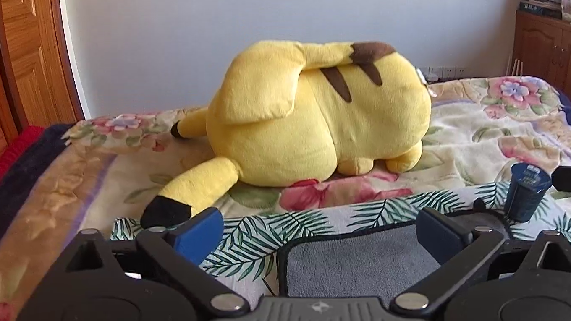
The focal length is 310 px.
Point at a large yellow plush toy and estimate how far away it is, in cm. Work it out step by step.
Location: (319, 121)
Edge pixels: (259, 42), (291, 185)
Apparent size = sqrt((291 - 259)^2 + (185 - 42)^2) = 147 px
True size: about 22.6 cm
Distance from the camera = focal length * true size / apparent size = 310 * 22.6 / 147 = 47.7 cm
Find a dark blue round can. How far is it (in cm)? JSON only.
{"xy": [525, 192], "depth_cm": 34.5}
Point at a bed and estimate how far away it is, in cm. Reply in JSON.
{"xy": [479, 125], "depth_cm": 66.5}
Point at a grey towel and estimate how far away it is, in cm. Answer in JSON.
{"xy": [353, 263], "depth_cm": 32.5}
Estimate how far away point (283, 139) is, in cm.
45.0
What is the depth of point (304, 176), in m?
0.479
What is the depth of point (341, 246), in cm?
34.9
